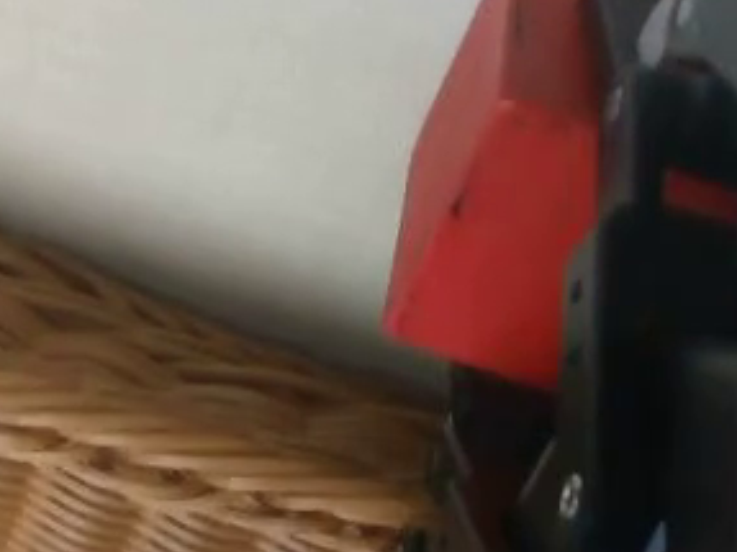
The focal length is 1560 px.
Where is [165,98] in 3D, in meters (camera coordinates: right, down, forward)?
(-0.036, -0.031, 0.280)

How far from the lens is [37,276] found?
0.989 ft

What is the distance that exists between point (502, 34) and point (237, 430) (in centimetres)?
8.5

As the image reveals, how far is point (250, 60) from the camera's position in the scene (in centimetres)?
27.1

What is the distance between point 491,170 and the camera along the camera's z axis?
22.0 centimetres

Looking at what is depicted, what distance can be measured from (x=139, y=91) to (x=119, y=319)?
0.151ft

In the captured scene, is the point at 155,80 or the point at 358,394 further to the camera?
the point at 358,394

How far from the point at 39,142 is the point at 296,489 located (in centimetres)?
8.2

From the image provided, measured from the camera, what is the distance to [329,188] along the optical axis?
0.29m

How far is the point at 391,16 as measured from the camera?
261 mm

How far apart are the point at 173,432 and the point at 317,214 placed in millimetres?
55

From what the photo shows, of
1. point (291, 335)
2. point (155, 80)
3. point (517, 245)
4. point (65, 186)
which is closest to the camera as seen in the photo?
point (517, 245)

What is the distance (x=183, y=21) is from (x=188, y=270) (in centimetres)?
5.9

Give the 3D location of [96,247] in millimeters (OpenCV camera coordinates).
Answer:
(-53, -5, 309)

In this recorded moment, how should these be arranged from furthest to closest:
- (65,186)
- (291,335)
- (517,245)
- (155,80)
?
1. (291,335)
2. (65,186)
3. (155,80)
4. (517,245)

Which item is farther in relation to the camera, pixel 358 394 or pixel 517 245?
pixel 358 394

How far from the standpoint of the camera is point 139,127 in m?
0.28

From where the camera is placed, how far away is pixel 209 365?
11.67 inches

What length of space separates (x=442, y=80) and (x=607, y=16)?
1.84 inches

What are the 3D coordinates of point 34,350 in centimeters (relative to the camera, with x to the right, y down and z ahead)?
(-5.8, 1.3, 27.3)

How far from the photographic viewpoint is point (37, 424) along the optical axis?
25.8 centimetres

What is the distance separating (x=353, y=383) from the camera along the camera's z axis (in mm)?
315
